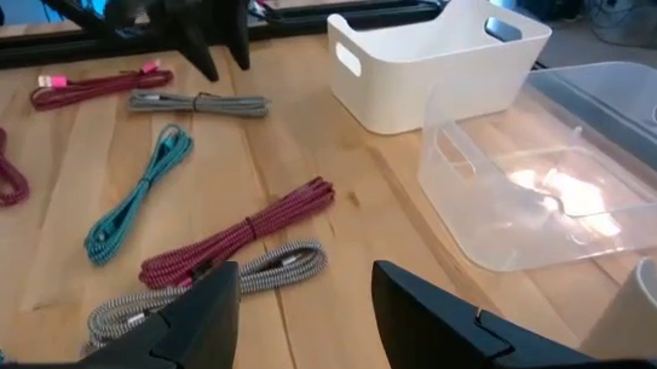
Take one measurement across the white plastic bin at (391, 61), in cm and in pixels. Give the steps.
True span ≈ 20.2 cm
Edge pixels: (331, 78), (538, 53)
Span in pixels = √((538 - 331)² + (78 - 53)²) = 209 px
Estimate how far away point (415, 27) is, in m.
0.466
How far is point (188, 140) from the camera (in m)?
0.389
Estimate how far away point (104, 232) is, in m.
0.298
